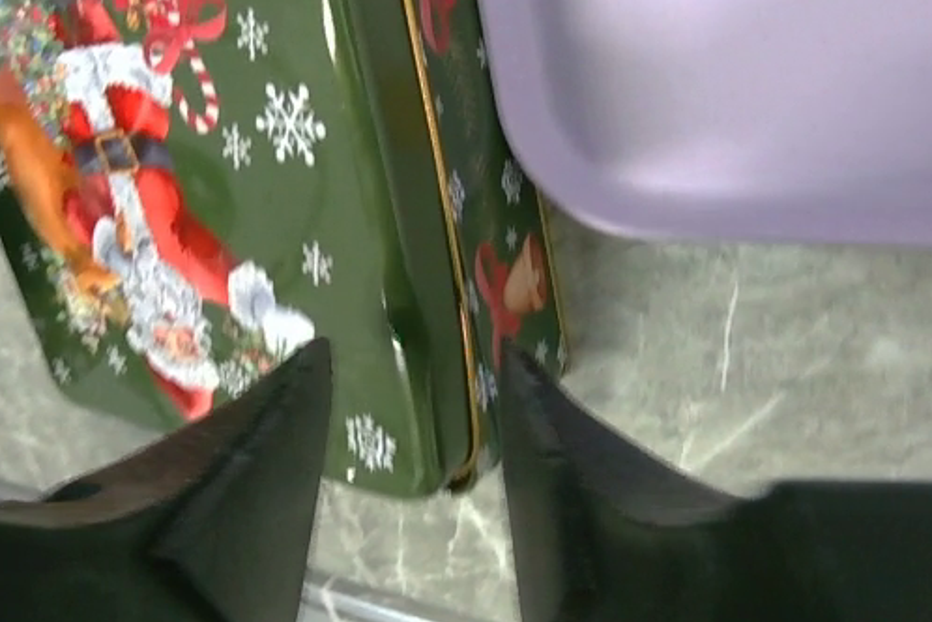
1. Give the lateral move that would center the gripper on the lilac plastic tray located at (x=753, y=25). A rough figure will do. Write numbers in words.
Seven centimetres to the right
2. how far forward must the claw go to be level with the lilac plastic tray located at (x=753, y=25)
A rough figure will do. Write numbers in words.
Five centimetres
